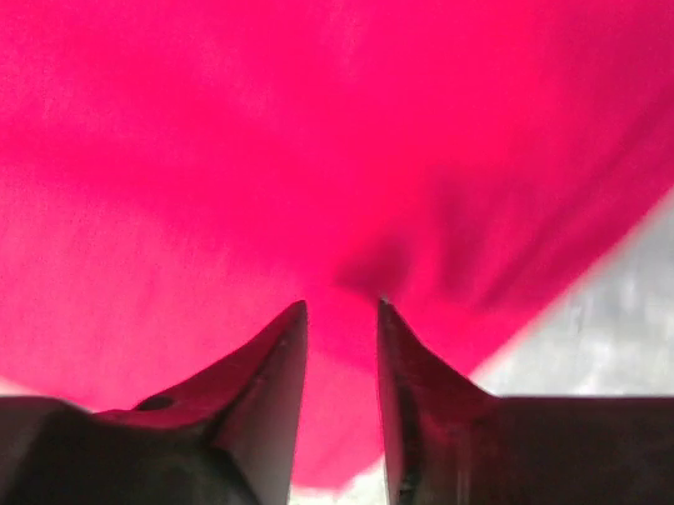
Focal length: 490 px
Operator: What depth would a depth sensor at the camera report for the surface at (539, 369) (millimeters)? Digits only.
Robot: 185
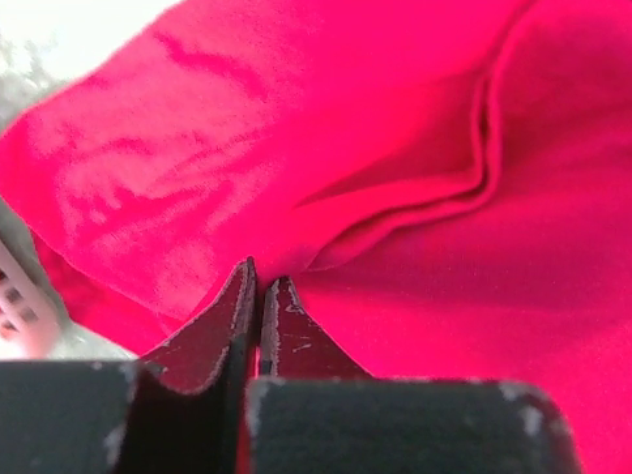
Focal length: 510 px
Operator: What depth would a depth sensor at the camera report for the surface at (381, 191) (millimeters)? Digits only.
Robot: 166
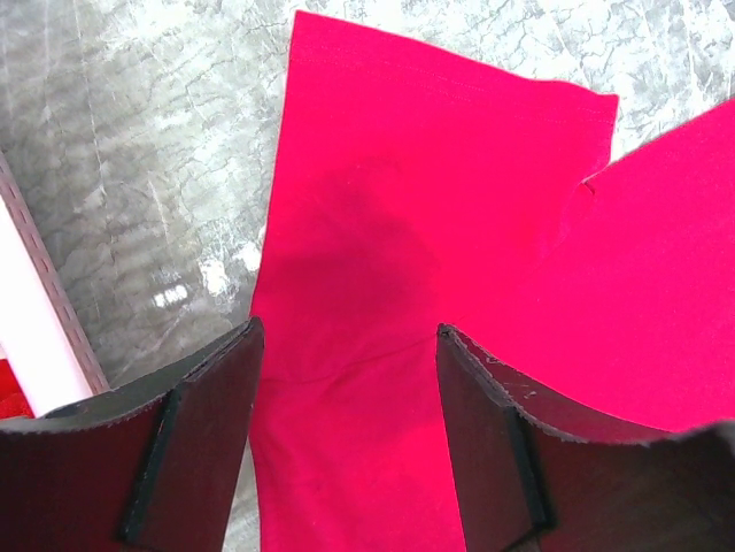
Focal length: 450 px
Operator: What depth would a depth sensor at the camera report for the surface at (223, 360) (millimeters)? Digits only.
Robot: 109
